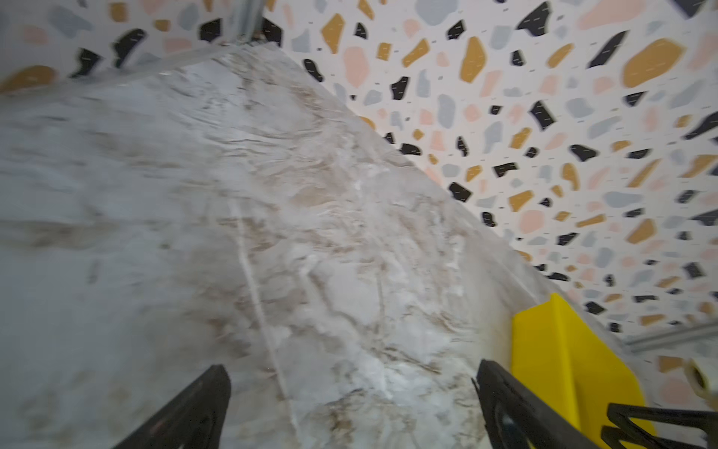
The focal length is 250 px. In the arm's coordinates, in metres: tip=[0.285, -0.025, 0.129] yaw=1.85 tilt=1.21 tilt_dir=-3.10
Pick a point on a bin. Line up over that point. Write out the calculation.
Bin: pixel (552, 350)
Going straight down, the gripper lands at: (258, 416)
Offset right in the picture ≈ 0.341 m
Offset up in the picture ≈ 0.073 m
Picture right, in the arm's axes = (cos(yaw), sin(yaw)) = (cos(1.85), sin(1.85)) = (-0.276, 0.961)
Picture up, in the arm's axes = (-sin(yaw), cos(yaw)) = (-0.961, -0.276)
Move = offset right * picture right + offset up * picture up = 0.341 * (-0.276, 0.961) + 0.073 * (-0.961, -0.276) = (-0.164, 0.308) m
New position = tip + move = (0.285, -0.025) + (-0.164, 0.308) = (0.121, 0.283) m
Length of the move = sqrt((-0.164)^2 + 0.308^2) = 0.349 m
Lined up to begin with (within 0.02 m)? 0.349 >= 0.02, so no
